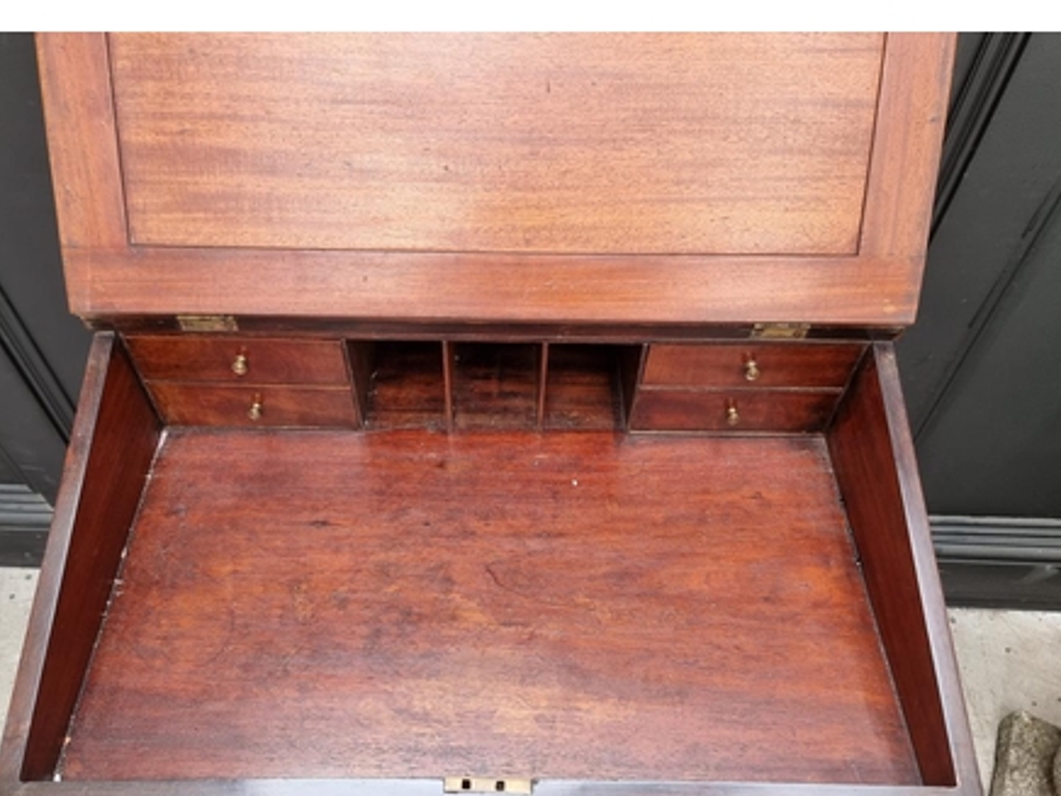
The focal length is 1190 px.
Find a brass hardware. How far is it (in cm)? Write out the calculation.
Position in the image: (487, 785)
Edges: (444, 785), (534, 785)
Span in pixels = 534 − 444 = 90 px
Real span ≈ 6.0 cm
Depth = focal length × real span / span in pixels = 1190 × 6.0 / 90 = 79.3 cm
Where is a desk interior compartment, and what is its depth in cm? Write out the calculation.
Position in the image: (485, 619)
Edges: (32, 619), (945, 626)
Span in pixels = √((945 − 32)² + (626 − 619)²) = 913 px
Real span ≈ 69.4 cm
Depth = focal length × real span / span in pixels = 1190 × 69.4 / 913 = 90.5 cm
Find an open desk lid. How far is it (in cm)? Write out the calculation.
Position in the image: (500, 174)
Edges: (54, 174), (930, 174)
Span in pixels = 930 − 54 = 876 px
Real span ≈ 65.3 cm
Depth = focal length × real span / span in pixels = 1190 × 65.3 / 876 = 88.7 cm
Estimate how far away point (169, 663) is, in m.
0.901
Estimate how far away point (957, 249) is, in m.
1.161
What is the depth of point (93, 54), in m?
0.873
